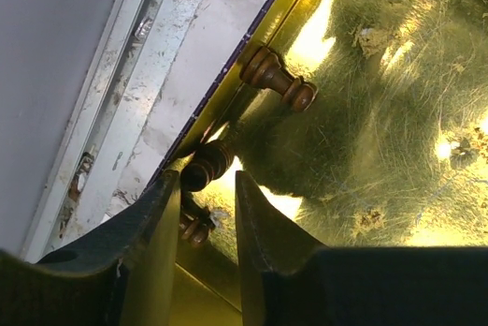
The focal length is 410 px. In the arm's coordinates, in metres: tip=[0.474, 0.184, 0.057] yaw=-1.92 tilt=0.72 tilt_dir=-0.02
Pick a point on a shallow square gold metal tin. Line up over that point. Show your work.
Shallow square gold metal tin: pixel (449, 148)
Going straight down, the gripper lands at: (227, 158)
Offset right in the image ≈ 0.088 m
Offset up in the image ≈ 0.009 m
Image right, in the arm's axes = (cos(yaw), sin(yaw)) = (cos(-1.92), sin(-1.92)) = (-0.342, -0.940)
Image up, in the arm's axes = (-sin(yaw), cos(yaw)) = (0.940, -0.342)
Move = offset right × image right + offset up × image up = 0.088 × (-0.342, -0.940) + 0.009 × (0.940, -0.342) = (-0.022, -0.086) m
New position = tip + move = (0.474, 0.184) + (-0.022, -0.086) = (0.452, 0.098) m
Distance to move = √((-0.022)² + (-0.086)²) = 0.089 m
Lined up already (within 0.02 m)? 0.089 ≥ 0.02, so no
